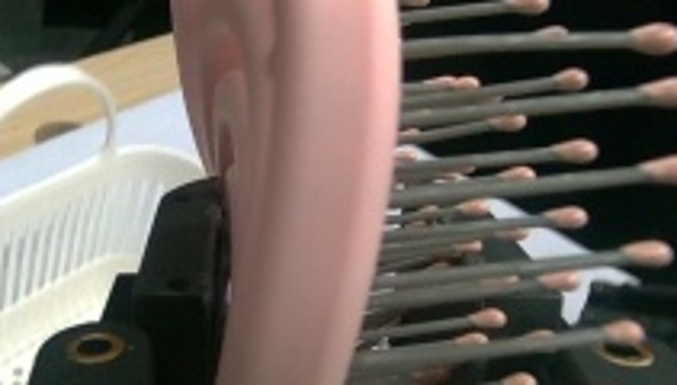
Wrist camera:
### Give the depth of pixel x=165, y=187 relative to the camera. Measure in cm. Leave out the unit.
34.7

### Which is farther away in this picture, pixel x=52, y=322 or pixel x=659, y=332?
pixel x=659, y=332

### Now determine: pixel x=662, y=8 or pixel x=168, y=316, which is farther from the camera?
pixel x=662, y=8

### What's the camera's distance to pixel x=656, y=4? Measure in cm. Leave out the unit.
124.0

